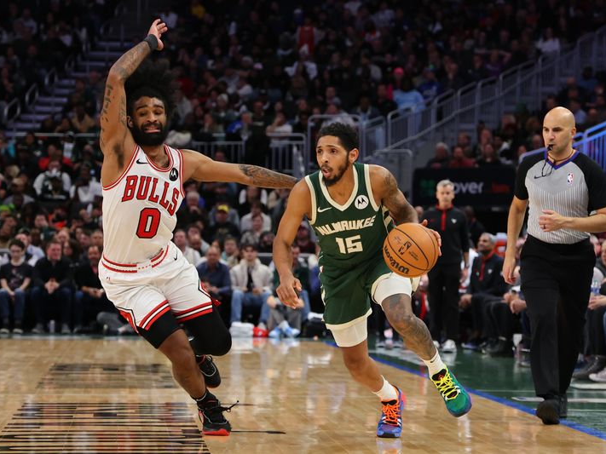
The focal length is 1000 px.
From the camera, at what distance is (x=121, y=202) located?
582 centimetres

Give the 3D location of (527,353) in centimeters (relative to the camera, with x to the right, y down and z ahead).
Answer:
(259, 147, 1162)

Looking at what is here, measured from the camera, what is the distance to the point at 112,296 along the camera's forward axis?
603 centimetres

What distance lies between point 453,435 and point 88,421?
2.33 metres

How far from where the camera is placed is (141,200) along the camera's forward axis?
5.82 m

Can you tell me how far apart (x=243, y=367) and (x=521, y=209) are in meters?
3.95

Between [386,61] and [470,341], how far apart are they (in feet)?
34.1

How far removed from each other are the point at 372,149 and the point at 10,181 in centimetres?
679

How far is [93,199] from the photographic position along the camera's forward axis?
58.3 ft

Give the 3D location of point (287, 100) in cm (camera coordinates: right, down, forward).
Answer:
(-32, -262, 2083)

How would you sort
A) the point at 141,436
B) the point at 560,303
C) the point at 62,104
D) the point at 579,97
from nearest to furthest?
the point at 141,436 → the point at 560,303 → the point at 579,97 → the point at 62,104

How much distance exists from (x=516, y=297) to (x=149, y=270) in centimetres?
669

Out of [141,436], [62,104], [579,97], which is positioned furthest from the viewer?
[62,104]

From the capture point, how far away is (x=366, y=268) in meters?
6.25

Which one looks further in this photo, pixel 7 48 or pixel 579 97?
pixel 7 48

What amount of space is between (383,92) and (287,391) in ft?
43.3

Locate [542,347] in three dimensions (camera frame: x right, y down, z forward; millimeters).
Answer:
(1626, 822, 6831)

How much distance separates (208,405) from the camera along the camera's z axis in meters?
6.03

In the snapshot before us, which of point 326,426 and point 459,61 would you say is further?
point 459,61

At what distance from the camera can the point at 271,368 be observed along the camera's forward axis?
33.2 ft

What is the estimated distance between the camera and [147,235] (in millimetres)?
5863

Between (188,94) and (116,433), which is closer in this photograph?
(116,433)

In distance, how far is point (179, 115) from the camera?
20447mm
